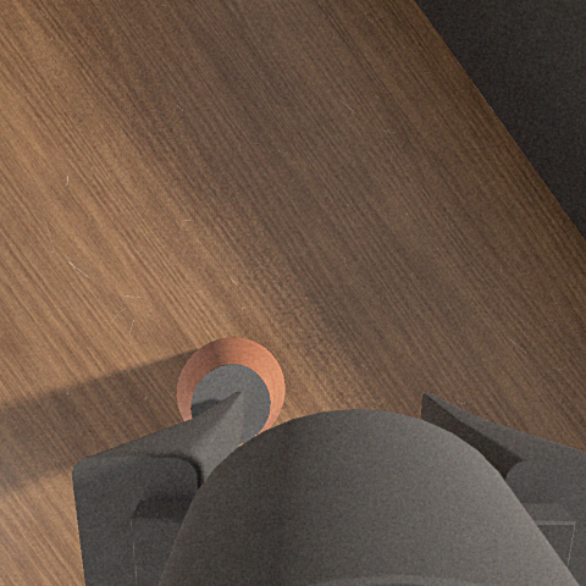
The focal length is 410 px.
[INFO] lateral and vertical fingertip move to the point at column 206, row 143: left: 0.092 metres; up: 0.124 metres
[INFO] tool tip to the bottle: 0.039 metres
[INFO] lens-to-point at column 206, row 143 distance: 0.337 metres
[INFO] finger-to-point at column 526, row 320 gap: 0.286 metres
